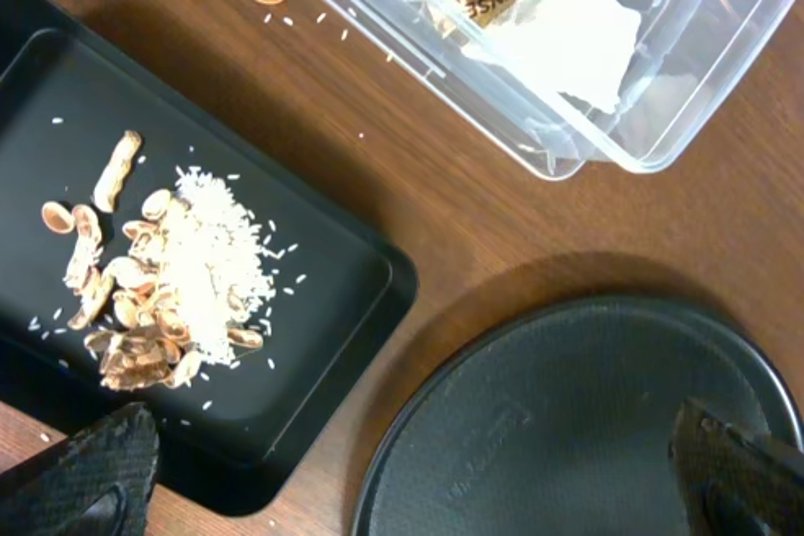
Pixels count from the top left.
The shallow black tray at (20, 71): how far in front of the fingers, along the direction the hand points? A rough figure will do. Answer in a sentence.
Projected onto the approach axis, the distance from the fingertips to the shallow black tray at (20, 71) comes to 24 centimetres.
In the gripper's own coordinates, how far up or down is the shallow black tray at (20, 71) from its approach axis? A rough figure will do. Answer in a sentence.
In the gripper's frame, the vertical correction needed to align with the shallow black tray at (20, 71) is 3 centimetres up.
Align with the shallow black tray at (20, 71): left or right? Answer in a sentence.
To grasp the shallow black tray at (20, 71), the jaws have to slide left.
